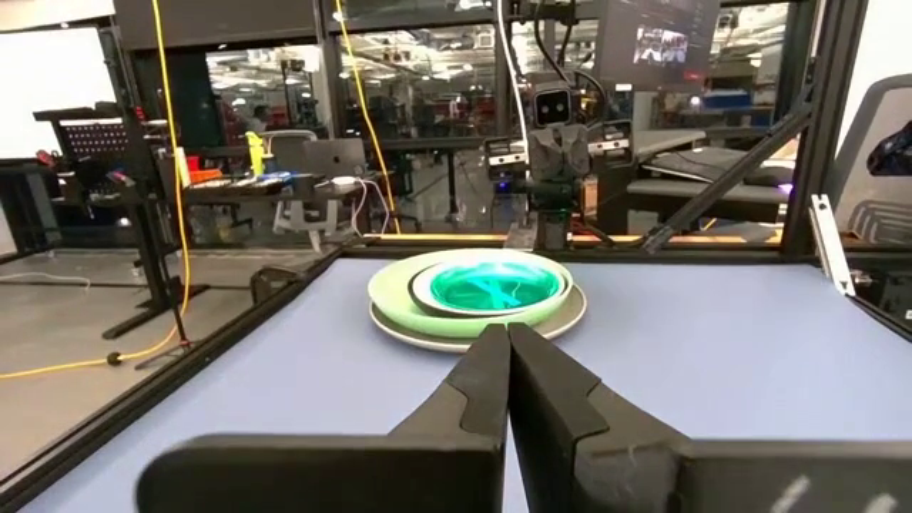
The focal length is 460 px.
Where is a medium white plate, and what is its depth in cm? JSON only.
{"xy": [562, 321], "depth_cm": 51.9}
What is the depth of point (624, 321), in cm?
55.0
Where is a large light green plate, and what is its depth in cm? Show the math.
Position in the image: (388, 287)
Endpoints: (369, 293), (569, 293)
Size in the image = 569 - 369 = 200 px
Real size: about 24.0 cm
Distance from the camera = focal length * real size / size in the image = 460 * 24.0 / 200 = 55.2 cm
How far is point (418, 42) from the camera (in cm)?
343.2
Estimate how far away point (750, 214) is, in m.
0.942
